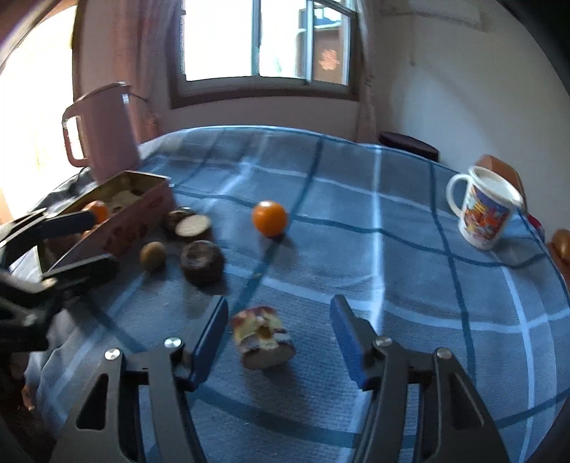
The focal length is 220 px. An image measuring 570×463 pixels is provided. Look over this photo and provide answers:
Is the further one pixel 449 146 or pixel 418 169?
pixel 449 146

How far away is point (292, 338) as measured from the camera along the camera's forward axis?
143 millimetres

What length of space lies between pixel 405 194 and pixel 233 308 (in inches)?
11.84

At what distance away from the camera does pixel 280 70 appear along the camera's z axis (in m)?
1.29

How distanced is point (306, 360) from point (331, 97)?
2.08 meters

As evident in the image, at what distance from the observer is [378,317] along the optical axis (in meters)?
0.14

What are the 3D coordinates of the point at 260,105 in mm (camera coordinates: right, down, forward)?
(-119, -942, 1265)

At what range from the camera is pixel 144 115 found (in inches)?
30.48

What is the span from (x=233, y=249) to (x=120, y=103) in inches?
17.38

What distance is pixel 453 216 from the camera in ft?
0.89

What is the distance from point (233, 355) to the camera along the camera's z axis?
0.13 meters

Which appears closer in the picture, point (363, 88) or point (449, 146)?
point (449, 146)

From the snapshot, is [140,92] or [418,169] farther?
[140,92]

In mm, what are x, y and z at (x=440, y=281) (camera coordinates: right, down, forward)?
(168, 39, 178)

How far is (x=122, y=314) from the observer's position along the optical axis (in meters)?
0.14

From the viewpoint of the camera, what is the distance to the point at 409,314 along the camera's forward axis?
15.1 cm

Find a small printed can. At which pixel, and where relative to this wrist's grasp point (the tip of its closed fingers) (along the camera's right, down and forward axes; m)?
(264, 337), offset (-0.009, 0.015, -0.016)

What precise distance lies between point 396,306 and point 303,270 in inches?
3.48
